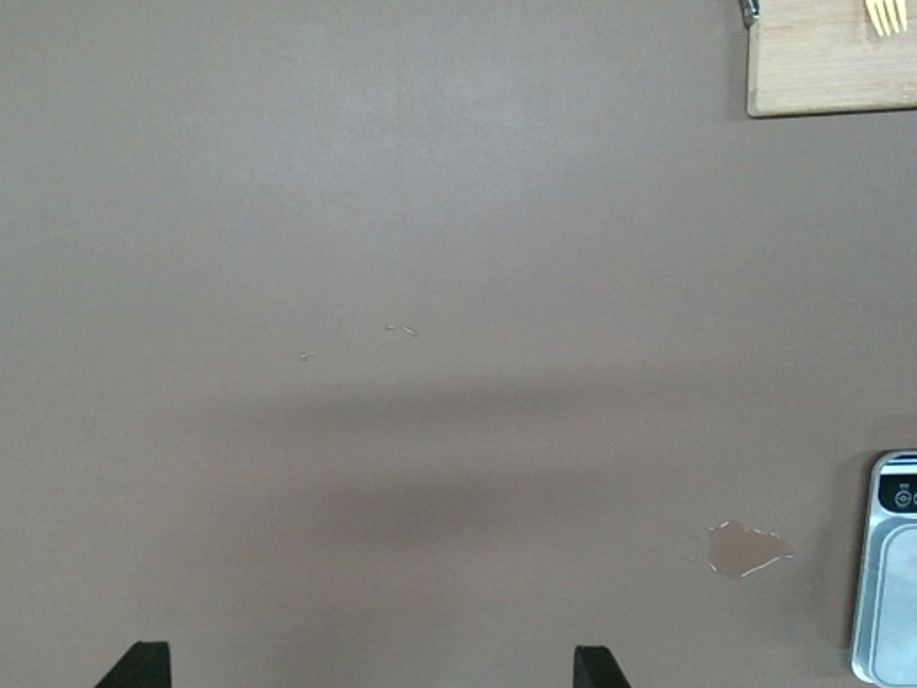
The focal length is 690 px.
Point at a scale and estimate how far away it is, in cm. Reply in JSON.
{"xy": [916, 620], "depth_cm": 53.9}
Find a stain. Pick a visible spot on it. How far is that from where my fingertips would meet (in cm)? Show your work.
Where the fingertips would meet: at (375, 661), depth ≈ 16.4 cm
Stain: at (739, 549), depth ≈ 56.7 cm
Ahead = object depth − fingertip depth = 56.7 − 16.4 = 40.3 cm
Right of the fingertips ≈ 27.9 cm
Down from the fingertips ≈ 6.0 cm
Total distance = √(ahead² + right² + down²) = √(40.3² + 27.9² + 6.0²) = 49.4 cm
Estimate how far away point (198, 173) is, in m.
0.510
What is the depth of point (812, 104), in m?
0.481
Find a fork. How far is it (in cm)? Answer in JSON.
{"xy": [889, 16], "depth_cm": 46.2}
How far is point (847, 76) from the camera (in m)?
0.475
